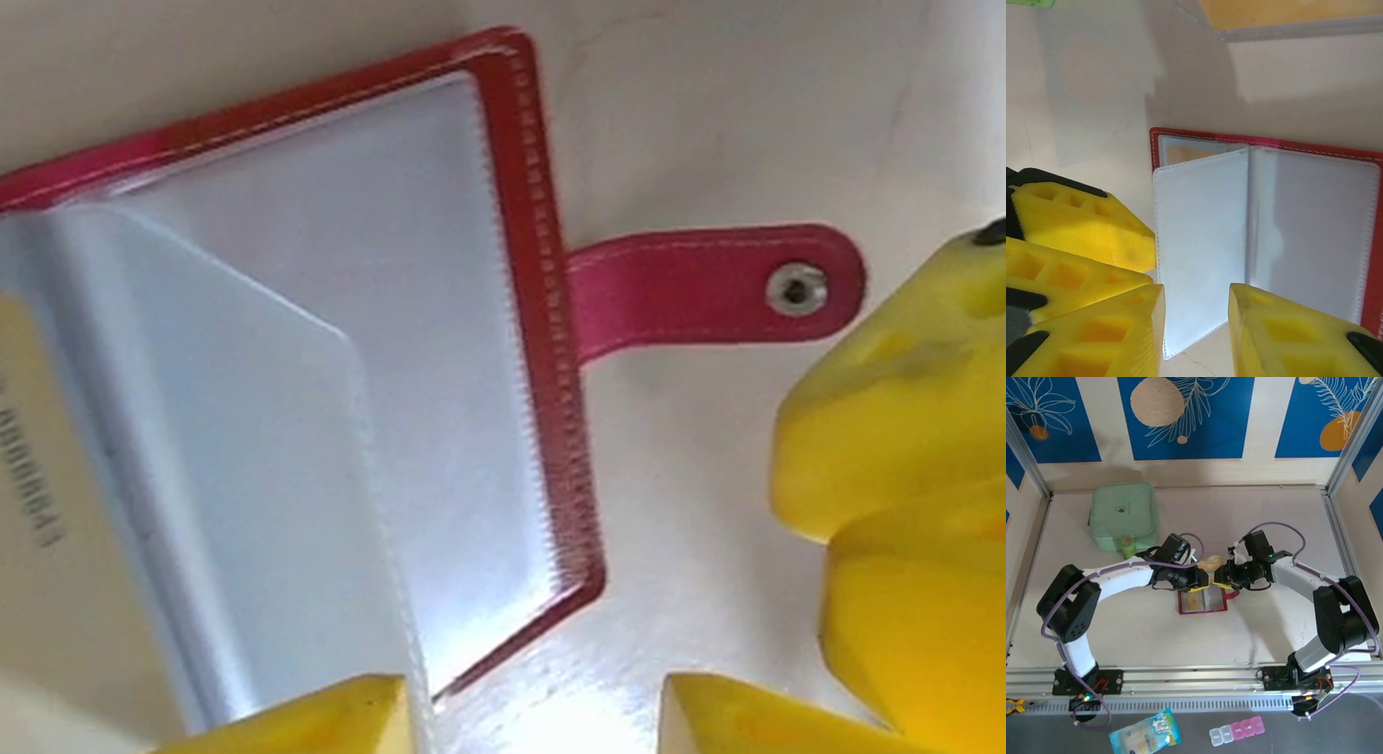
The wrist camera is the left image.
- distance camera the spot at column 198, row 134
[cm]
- 13.2 cm from the camera.
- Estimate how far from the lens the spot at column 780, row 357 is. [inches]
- About 9.3 in from the camera.
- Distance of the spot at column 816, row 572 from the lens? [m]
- The depth is 0.275 m.
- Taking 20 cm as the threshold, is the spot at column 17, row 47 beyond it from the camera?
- No.
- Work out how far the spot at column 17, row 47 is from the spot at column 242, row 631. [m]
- 0.077 m or so.
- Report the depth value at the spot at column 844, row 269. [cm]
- I'd say 17.8 cm.
